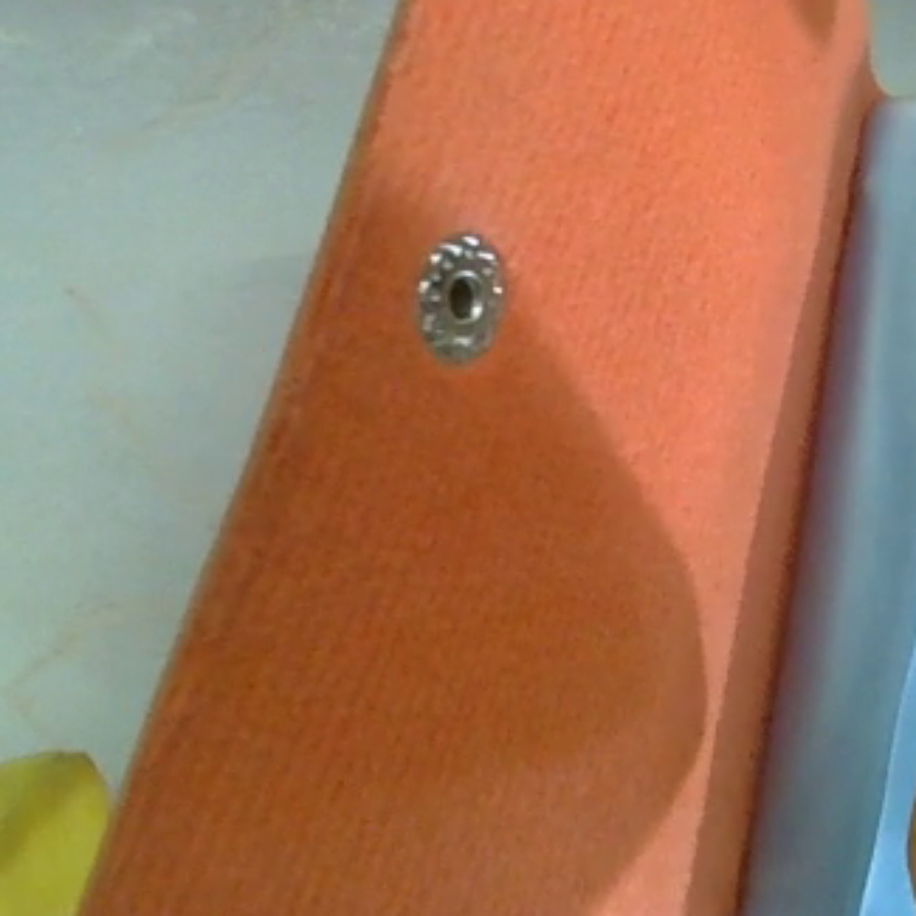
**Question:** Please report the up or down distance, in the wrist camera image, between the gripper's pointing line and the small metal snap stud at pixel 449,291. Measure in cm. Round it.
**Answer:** up 5 cm

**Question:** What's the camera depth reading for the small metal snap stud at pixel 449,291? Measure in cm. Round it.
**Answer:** 7 cm

